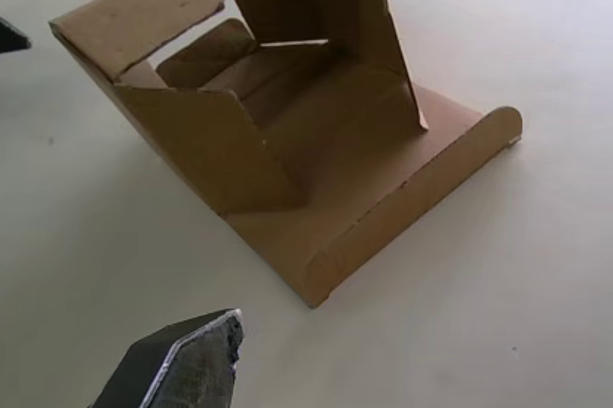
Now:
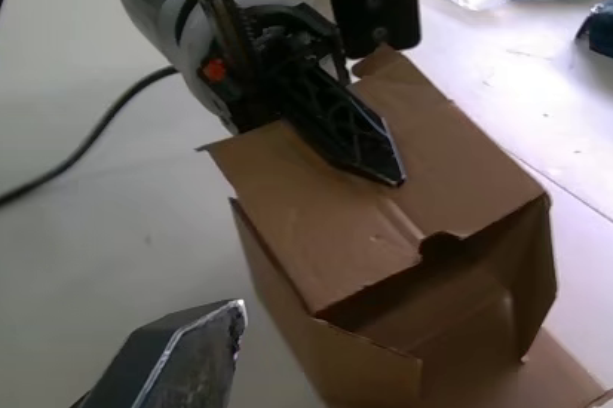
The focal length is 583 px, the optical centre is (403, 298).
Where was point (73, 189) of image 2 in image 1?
out of view
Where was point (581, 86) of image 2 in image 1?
out of view
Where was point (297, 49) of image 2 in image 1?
out of view
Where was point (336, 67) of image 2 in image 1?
out of view
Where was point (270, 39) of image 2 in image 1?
out of view
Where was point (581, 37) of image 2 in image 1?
out of view
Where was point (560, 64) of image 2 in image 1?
out of view
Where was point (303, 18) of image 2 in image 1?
out of view
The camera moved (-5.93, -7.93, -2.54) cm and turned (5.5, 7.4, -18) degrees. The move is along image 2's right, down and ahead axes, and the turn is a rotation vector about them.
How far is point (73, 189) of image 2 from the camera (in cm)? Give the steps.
Match in image 1: out of view, so can't triangulate
Estimated depth ≈ 32.8 cm
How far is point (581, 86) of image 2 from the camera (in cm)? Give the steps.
Match in image 1: out of view, so can't triangulate
Estimated depth ≈ 45.6 cm
